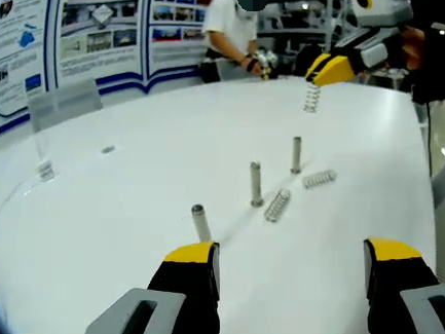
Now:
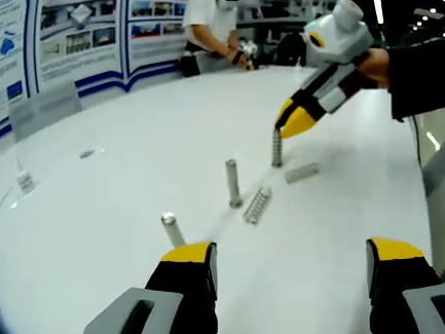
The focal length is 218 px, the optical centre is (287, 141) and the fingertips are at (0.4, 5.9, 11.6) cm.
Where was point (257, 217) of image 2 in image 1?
[277, 216]
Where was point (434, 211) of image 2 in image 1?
[442, 220]
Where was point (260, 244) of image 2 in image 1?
[276, 244]
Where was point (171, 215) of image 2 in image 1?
[200, 205]
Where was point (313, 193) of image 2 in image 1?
[328, 199]
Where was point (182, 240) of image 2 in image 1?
[207, 232]
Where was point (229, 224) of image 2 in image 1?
[249, 222]
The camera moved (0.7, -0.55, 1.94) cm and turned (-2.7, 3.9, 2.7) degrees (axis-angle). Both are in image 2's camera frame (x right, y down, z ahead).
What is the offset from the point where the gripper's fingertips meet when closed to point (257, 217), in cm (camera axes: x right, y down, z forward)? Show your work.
Same point in image 1: (277, 216)
Lens distortion: too large to triangulate
Depth ≈ 22.9 cm
Right of the camera ≈ -3.3 cm
Down from the camera ≈ 8.4 cm
From the fingertips = (right, down, depth) - fingertips = (-3.3, 8.4, 22.9) - (0.4, 5.9, 11.6) = (-3.7, 2.5, 11.3) cm
Between the fingers? no
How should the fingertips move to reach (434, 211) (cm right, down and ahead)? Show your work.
Same point in image 1: (442, 220)
Lens distortion: too large to triangulate
Depth ≈ 25.1 cm
Right of the camera ≈ 21.1 cm
Down from the camera ≈ 10.0 cm
From the fingertips = (right, down, depth) - fingertips = (21.1, 10.0, 25.1) - (0.4, 5.9, 11.6) = (20.7, 4.1, 13.5) cm
Between the fingers? no
